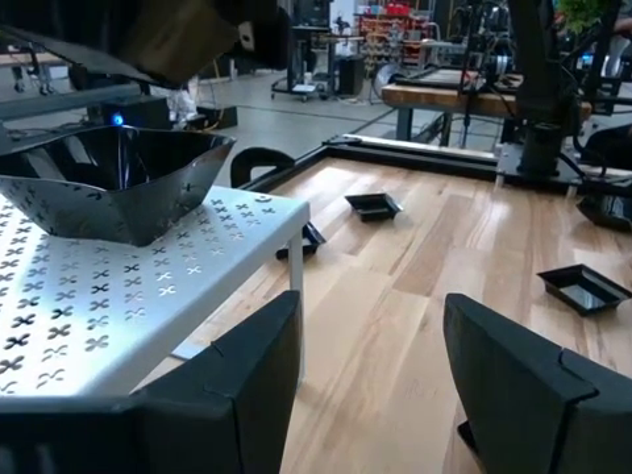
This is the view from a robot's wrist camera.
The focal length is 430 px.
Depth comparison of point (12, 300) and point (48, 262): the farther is point (48, 262).
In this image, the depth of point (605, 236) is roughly forty-six centimetres.
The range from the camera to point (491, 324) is eight centimetres.
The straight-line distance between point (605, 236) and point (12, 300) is fifty-three centimetres.
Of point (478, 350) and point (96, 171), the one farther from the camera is point (96, 171).
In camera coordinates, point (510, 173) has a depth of sixty-three centimetres.
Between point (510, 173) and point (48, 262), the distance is sixty-two centimetres.
